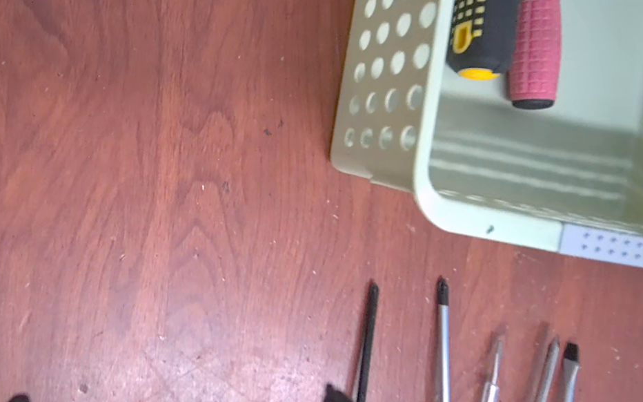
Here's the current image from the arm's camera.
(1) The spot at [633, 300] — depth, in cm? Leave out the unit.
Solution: 36.1
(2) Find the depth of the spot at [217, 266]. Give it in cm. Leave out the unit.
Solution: 24.1
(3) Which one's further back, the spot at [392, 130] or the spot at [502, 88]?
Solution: spot at [502, 88]
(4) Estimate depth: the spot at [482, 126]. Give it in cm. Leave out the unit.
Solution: 29.7
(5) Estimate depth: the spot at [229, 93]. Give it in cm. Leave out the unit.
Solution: 23.2
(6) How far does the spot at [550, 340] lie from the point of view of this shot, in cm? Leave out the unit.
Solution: 33.8
